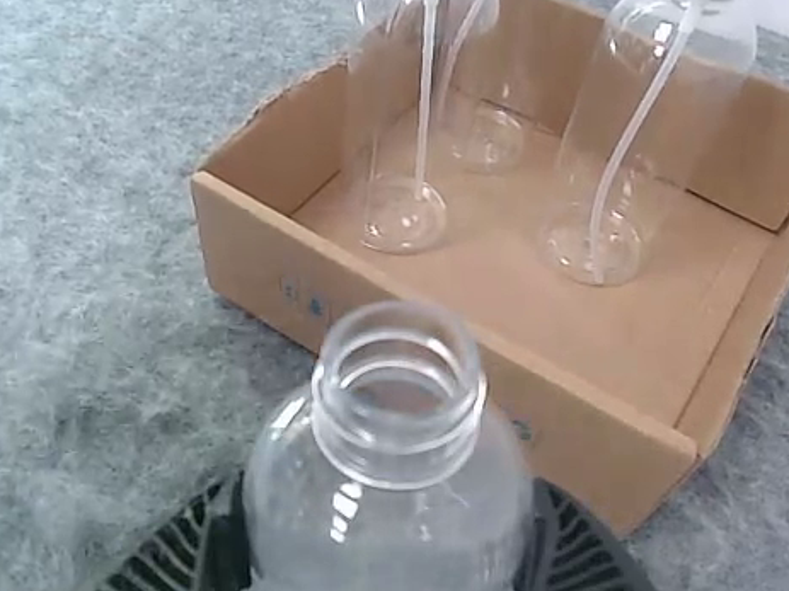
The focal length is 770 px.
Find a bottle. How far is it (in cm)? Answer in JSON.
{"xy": [389, 486], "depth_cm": 10.8}
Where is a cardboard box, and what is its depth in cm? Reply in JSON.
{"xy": [619, 380], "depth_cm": 25.9}
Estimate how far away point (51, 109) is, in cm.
32.4
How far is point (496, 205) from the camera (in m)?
0.304
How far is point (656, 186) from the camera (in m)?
0.257
